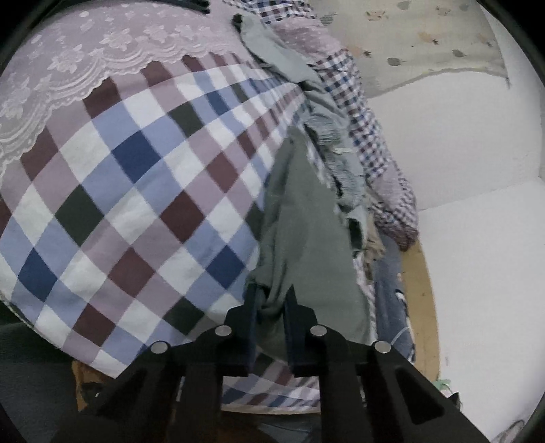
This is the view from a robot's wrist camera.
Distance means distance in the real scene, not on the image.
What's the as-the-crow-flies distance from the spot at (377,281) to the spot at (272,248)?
Roughly 98.6 cm.
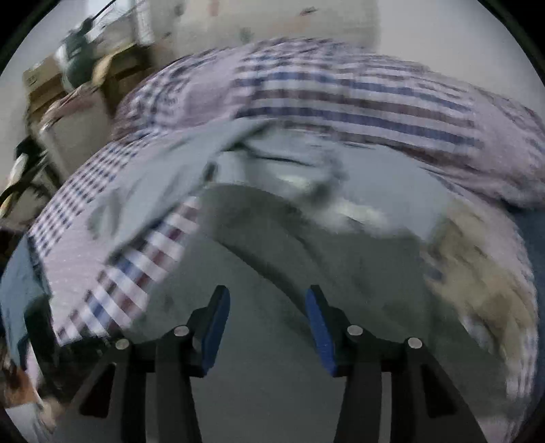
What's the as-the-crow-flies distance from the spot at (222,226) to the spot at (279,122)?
Roughly 35.6 cm.
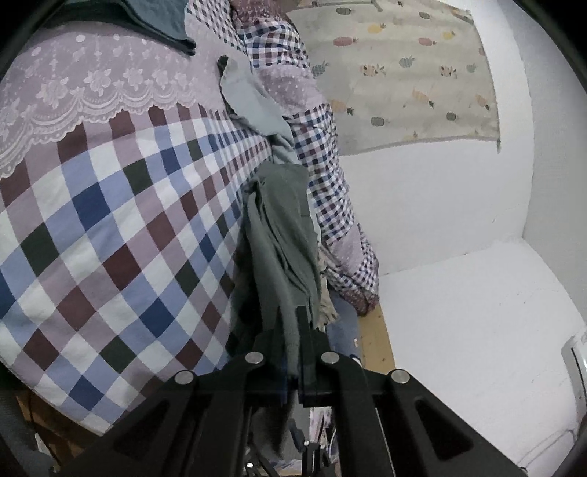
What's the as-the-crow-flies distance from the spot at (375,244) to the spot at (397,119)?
Roughly 93.7 cm.
